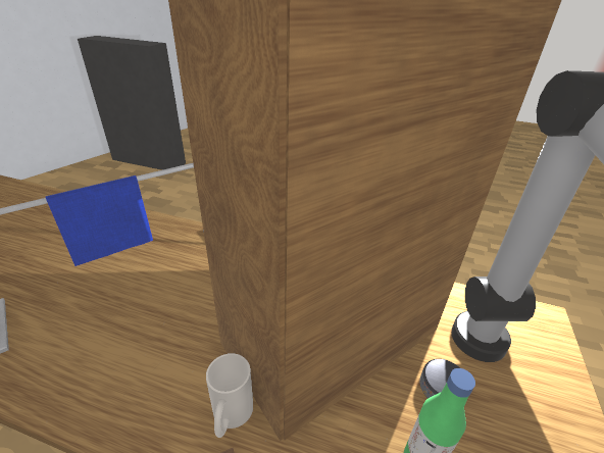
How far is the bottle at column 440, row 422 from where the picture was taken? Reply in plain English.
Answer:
Roughly 48.3 centimetres.
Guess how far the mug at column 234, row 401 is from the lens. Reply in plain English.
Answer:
57.4 centimetres or so.
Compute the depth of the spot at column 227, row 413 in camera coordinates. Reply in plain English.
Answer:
About 59.1 centimetres from the camera.
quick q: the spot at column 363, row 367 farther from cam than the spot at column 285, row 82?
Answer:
Yes.
